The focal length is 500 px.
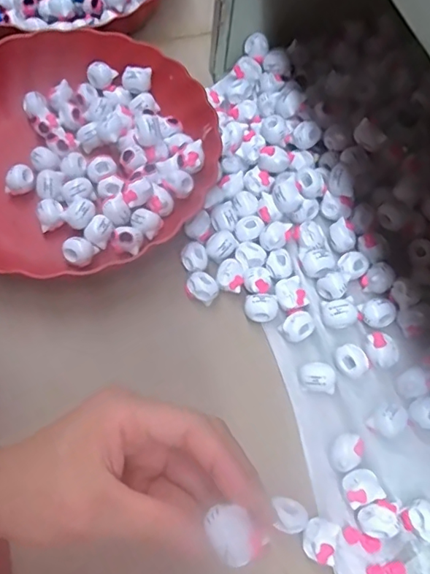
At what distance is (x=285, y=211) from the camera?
0.398 m

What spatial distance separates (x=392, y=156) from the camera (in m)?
0.417

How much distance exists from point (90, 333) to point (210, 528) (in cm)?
21.2

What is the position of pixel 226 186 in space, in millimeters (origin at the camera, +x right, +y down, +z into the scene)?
(10, -85, 422)

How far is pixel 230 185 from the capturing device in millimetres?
423

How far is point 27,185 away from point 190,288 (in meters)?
0.165

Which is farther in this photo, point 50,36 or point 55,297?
point 50,36

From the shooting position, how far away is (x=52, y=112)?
1.448ft

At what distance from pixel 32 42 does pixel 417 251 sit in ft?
1.244

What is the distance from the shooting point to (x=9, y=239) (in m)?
0.403

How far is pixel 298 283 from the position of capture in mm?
398

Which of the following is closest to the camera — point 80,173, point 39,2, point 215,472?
point 215,472

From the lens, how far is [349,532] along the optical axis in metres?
0.335

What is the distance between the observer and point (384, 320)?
0.371 meters

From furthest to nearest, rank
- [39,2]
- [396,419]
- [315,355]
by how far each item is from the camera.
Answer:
[39,2], [315,355], [396,419]

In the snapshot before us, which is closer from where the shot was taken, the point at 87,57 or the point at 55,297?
the point at 55,297

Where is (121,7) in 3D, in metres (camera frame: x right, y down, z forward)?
(-0.093, -0.278, 0.492)

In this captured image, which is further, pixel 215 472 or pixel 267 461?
pixel 267 461

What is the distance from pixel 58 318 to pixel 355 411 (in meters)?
0.237

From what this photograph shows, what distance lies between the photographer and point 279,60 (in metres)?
0.454

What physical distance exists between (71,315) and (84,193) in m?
0.103

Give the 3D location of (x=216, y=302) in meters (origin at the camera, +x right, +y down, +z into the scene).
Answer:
(0.001, 0.013, 0.398)

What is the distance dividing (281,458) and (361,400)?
7.3 cm
